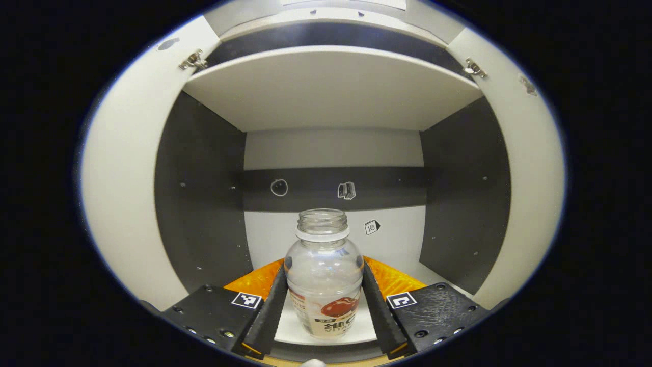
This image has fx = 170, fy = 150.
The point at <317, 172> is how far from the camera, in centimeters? 37.4 cm
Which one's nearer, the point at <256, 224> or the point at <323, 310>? the point at <323, 310>
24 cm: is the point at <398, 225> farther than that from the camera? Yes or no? yes
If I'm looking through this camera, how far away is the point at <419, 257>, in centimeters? 38.9 cm
